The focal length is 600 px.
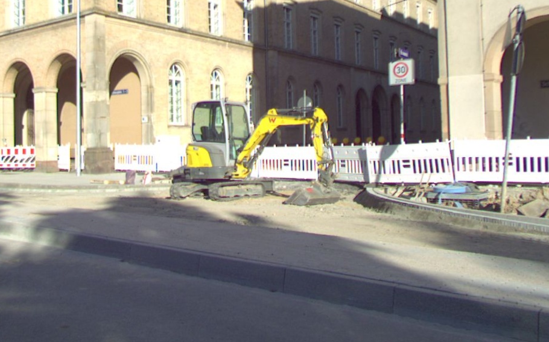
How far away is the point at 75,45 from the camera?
21.8m

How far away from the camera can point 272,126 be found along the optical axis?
13.8 meters

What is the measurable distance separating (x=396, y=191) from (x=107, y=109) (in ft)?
37.4

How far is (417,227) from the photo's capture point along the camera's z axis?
996 centimetres

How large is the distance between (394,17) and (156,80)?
93.8 ft

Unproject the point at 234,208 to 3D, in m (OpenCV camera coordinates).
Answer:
(-0.85, 0.75, 12.71)

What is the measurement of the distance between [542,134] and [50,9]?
17.4m

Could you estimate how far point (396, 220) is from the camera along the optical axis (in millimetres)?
10972

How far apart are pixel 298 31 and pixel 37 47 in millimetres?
16153

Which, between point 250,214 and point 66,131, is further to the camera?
point 66,131

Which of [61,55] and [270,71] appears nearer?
[61,55]

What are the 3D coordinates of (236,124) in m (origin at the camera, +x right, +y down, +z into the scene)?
(-0.93, -1.09, 14.76)

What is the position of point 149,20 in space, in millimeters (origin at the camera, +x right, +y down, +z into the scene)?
(-5077, -5976, 23868)

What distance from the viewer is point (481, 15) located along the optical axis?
14815 millimetres

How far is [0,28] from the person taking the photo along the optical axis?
24.3 metres

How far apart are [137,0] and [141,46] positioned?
5.95ft

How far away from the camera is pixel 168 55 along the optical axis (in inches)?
982

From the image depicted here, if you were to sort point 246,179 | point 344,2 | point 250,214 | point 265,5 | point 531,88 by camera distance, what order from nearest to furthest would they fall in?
point 250,214, point 246,179, point 531,88, point 265,5, point 344,2

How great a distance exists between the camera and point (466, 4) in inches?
588

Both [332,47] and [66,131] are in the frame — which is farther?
[332,47]

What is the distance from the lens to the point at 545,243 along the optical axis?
28.7 ft

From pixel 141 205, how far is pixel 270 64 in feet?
65.2

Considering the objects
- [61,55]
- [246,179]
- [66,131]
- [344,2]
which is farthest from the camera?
[344,2]
